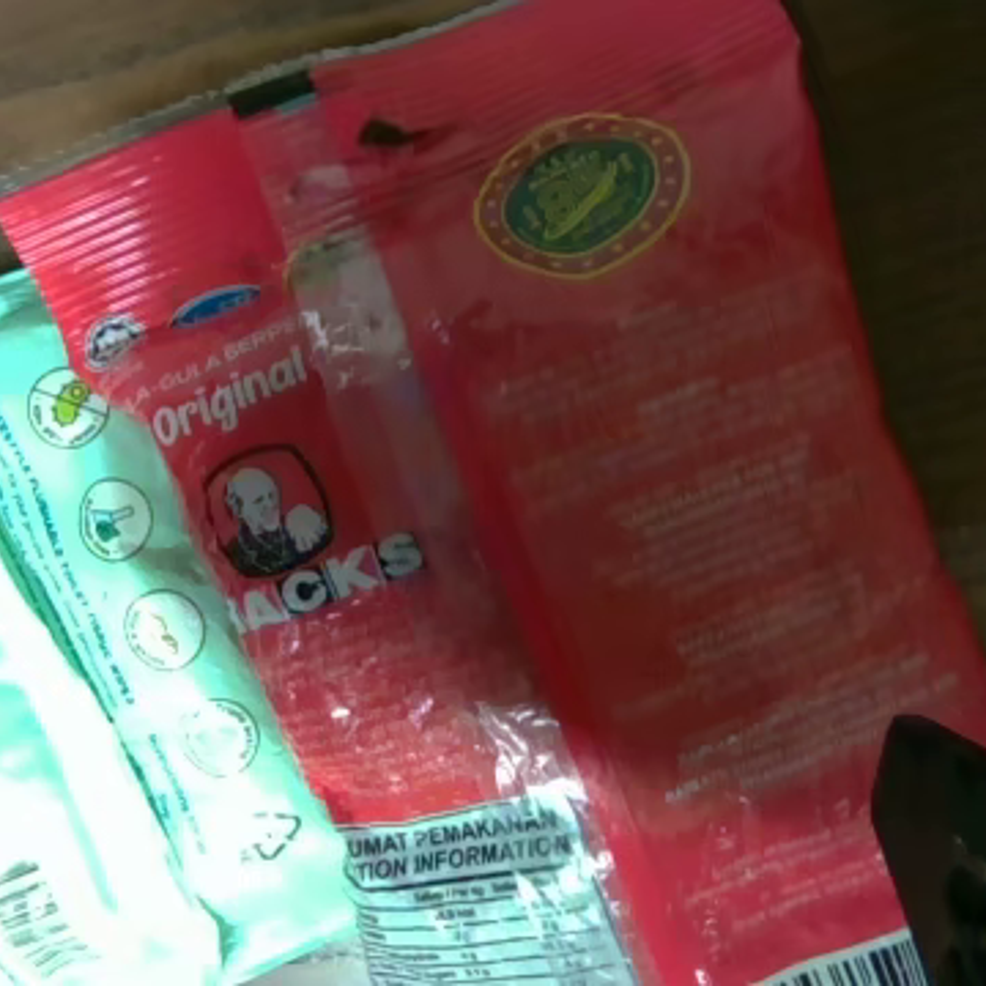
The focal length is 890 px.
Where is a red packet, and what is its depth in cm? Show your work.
Location: (442, 277)
Opposite edges: (246, 641), (885, 435)
Size in the image = sqrt((885 - 246)**2 + (641 - 435)**2) = 671 px
Real size ~ 9.1 cm
Distance from the camera = focal length * real size / size in the image = 890 * 9.1 / 671 = 12.1 cm
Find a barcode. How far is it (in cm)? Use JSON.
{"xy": [20, 899], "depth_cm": 14.7}
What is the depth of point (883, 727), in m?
0.119
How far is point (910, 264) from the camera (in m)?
0.128
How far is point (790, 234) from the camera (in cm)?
11.7
